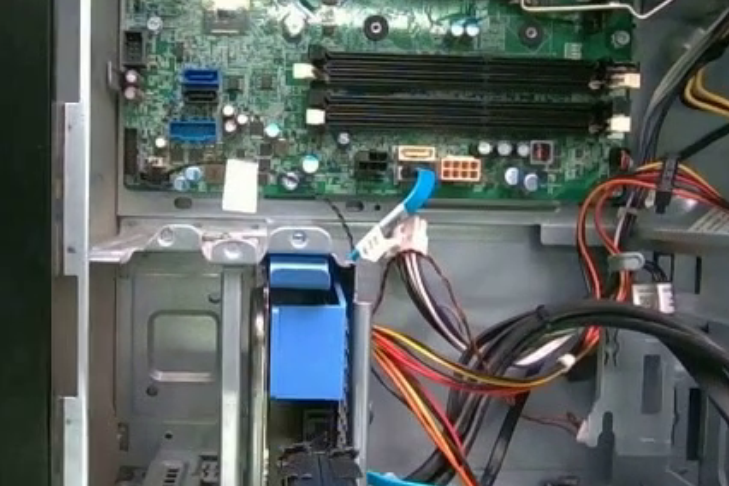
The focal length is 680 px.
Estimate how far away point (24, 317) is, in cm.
16.9
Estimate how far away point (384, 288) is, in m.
0.339
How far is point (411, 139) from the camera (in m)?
0.322
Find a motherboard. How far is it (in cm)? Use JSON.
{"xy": [332, 29], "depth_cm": 32.0}
